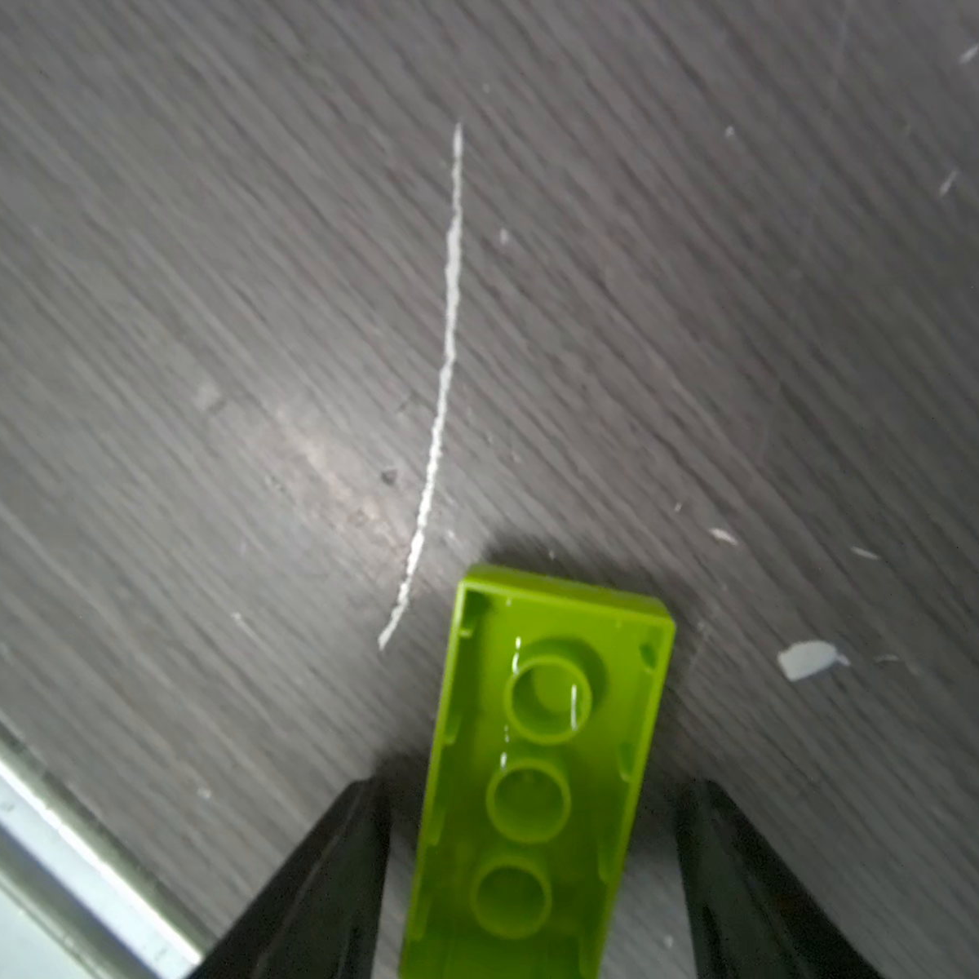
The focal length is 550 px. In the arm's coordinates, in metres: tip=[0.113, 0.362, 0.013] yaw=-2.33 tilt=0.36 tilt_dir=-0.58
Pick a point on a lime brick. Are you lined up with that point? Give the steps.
Lime brick: pixel (551, 702)
Spot straight below the gripper: (546, 806)
Offset right in the image: about 0.001 m
Offset up in the image: about 0.022 m
Image right, in the arm's axes = (cos(yaw), sin(yaw)) = (cos(-2.33), sin(-2.33)) = (-0.688, -0.725)
Image up, in the arm's axes = (-sin(yaw), cos(yaw)) = (0.725, -0.688)
Move = offset right * image right + offset up * image up = 0.001 * (-0.688, -0.725) + 0.022 * (0.725, -0.688) = (0.015, -0.016) m
New position = tip + move = (0.113, 0.362) + (0.015, -0.016) = (0.128, 0.346) m
Distance to move = sqrt(0.015^2 + (-0.016)^2) = 0.022 m
Lined up (within 0.02 m)? 0.022 >= 0.02, so no
